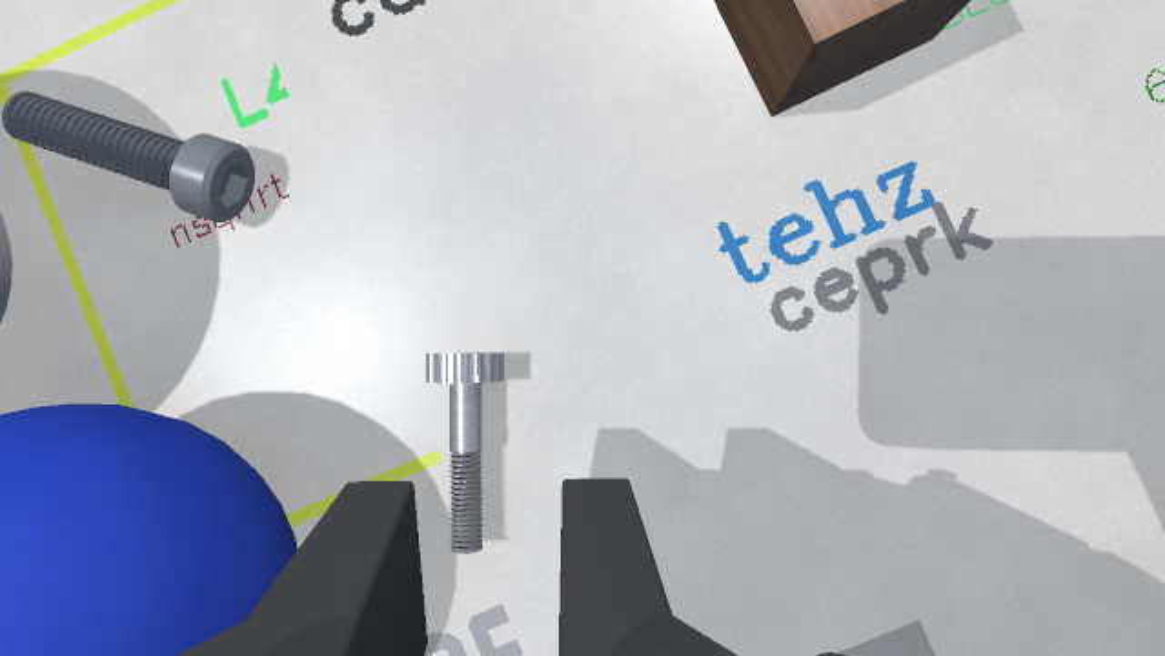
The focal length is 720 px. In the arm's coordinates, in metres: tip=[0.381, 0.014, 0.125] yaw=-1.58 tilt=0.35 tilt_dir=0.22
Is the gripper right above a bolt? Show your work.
Bolt: pixel (465, 436)
Going straight down, the gripper lands at: (544, 485)
Offset right in the picture ≈ -0.013 m
Offset up in the picture ≈ 0.011 m
Picture right, in the arm's axes = (cos(yaw), sin(yaw)) = (cos(-1.58), sin(-1.58)) = (-0.009, -1.000)
Picture up, in the arm's axes = (-sin(yaw), cos(yaw)) = (1.000, -0.009)
Move = offset right · picture right + offset up · picture up = -0.013 · (-0.009, -1.000) + 0.011 · (1.000, -0.009) = (0.011, 0.013) m
Goal = tip + move = (0.381, 0.014) + (0.011, 0.013) = (0.392, 0.027) m
Length of the move = √(0.011² + 0.013²) = 0.017 m
Lined up (within 0.02 m)? 0.017 < 0.02, so yes
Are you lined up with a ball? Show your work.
Ball: pixel (128, 533)
Going straight down, the gripper lands at: (544, 485)
Offset right in the picture ≈ -0.047 m
Offset up in the picture ≈ 0.004 m
Picture right, in the arm's axes = (cos(yaw), sin(yaw)) = (cos(-1.58), sin(-1.58)) = (-0.009, -1.000)
Picture up, in the arm's axes = (-sin(yaw), cos(yaw)) = (1.000, -0.009)
Move = offset right · picture right + offset up · picture up = -0.047 · (-0.009, -1.000) + 0.004 · (1.000, -0.009) = (0.004, 0.047) m
Goal = tip + move = (0.381, 0.014) + (0.004, 0.047) = (0.385, 0.061) m
Length of the move = √(0.004² + 0.047²) = 0.047 m
Lined up (within 0.02 m)? 0.047 ≥ 0.02, so no
